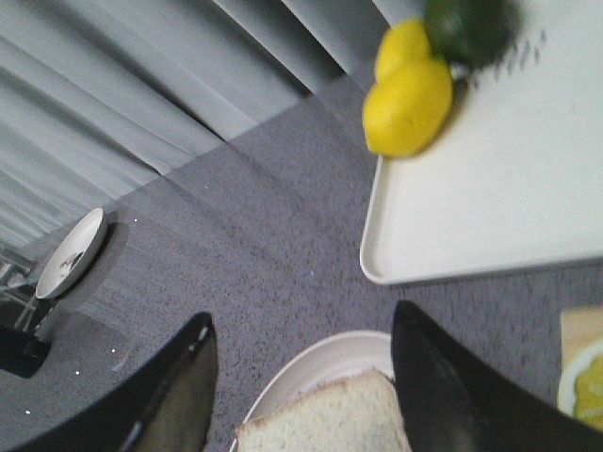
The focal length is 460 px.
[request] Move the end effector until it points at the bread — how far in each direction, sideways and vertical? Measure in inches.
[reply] right: 1.0 in and down: 4.7 in
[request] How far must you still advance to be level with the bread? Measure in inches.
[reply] approx. 4.0 in
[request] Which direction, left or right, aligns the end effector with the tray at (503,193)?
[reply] right
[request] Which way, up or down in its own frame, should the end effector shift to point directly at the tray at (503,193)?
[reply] down
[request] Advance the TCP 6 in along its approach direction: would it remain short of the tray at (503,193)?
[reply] yes
